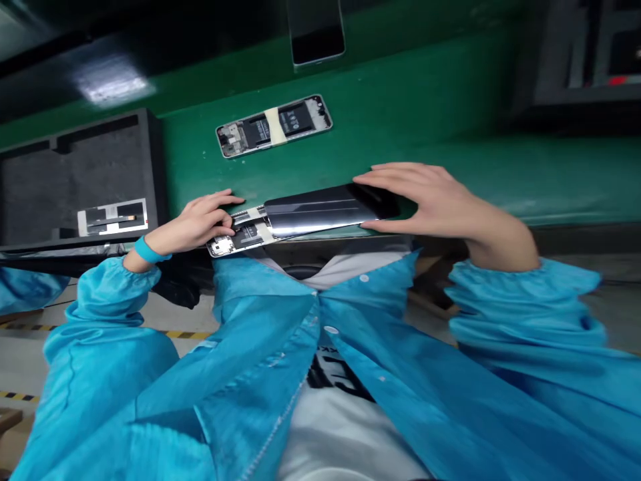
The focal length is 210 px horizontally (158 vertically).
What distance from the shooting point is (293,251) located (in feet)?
3.36

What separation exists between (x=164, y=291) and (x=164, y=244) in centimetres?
29.1

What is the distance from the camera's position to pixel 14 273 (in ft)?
1.24

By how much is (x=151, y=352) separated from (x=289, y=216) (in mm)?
1223

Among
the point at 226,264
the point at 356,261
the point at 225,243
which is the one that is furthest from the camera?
the point at 356,261

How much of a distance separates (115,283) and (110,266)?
36mm

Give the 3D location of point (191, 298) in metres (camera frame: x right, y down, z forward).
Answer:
(-0.325, 0.212, 0.480)

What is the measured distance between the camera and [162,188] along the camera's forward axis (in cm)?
28.5

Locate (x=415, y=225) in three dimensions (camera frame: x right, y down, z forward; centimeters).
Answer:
(10.0, -2.3, 30.5)

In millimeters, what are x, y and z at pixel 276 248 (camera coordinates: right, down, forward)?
(-200, 56, 1007)

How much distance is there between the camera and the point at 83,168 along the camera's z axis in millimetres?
258

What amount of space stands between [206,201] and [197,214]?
0.110ft

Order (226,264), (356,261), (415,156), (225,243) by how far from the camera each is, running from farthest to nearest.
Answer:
(356,261)
(226,264)
(415,156)
(225,243)

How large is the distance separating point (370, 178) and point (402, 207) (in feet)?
0.23

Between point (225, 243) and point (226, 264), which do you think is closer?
point (225, 243)

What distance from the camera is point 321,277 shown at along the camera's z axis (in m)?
0.56

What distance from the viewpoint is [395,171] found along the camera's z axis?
31.1 cm

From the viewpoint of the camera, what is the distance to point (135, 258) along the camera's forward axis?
21.4 cm

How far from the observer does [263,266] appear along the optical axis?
0.51 m

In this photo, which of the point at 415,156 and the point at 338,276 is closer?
the point at 415,156

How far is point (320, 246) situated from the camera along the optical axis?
1043mm

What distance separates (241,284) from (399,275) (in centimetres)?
35.3

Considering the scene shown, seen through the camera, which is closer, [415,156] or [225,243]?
[225,243]
